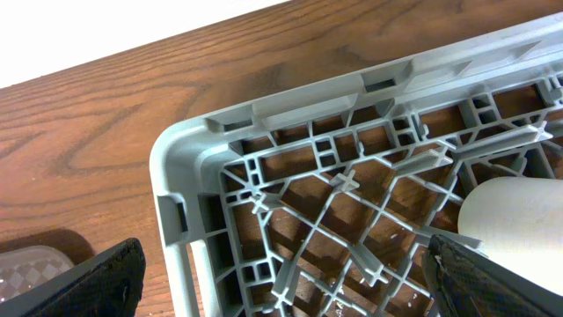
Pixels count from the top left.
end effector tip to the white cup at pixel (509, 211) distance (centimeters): 15.1
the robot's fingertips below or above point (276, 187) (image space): below
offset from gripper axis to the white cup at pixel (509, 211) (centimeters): 13.3 right; 2.6 down
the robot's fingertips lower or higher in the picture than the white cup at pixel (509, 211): lower
